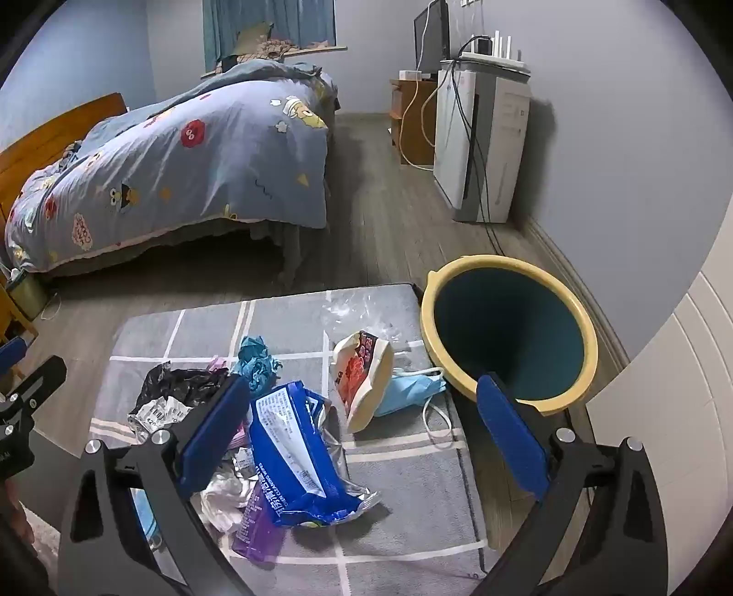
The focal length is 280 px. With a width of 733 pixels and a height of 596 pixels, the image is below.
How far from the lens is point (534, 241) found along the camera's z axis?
87.2 cm

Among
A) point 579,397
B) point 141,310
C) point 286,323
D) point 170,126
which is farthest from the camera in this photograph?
point 141,310

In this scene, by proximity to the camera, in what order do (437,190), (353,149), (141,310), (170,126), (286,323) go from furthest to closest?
1. (353,149)
2. (437,190)
3. (141,310)
4. (170,126)
5. (286,323)

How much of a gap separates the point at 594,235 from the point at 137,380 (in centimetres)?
105.6

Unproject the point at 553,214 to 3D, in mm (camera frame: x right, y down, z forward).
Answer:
(636, -284, 750)

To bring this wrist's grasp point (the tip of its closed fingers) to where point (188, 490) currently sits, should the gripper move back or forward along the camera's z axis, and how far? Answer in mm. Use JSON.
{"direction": "back", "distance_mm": 78}

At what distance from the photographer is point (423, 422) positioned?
10.75 inches

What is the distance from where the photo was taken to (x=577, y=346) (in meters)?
0.31

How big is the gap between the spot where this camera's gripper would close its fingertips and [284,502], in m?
0.16

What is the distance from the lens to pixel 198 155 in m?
0.56

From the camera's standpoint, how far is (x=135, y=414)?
0.18 metres

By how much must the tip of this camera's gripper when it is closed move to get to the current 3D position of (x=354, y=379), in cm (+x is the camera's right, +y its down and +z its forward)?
(-0.9, 4.4, 14.8)

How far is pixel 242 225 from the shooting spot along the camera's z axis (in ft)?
2.35

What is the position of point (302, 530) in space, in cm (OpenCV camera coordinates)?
(-5.7, 21.7, 19.5)

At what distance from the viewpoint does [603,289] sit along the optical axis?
1.803ft

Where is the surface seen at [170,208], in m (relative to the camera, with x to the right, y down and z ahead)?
(-0.544, -0.259, 0.628)

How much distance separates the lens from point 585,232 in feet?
1.98

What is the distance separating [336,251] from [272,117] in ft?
1.52

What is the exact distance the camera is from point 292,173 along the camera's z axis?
0.59 m

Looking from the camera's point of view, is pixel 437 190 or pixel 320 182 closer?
pixel 320 182

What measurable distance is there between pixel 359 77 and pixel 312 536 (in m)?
3.39

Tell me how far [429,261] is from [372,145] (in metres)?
1.38

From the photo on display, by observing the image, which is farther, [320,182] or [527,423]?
[320,182]

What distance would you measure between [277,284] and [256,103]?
0.50m

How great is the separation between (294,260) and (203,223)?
0.30m

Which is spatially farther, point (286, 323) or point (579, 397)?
point (286, 323)

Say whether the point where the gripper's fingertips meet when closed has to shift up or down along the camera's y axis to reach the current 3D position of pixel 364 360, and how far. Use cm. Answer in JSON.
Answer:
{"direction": "down", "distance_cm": 2.3}
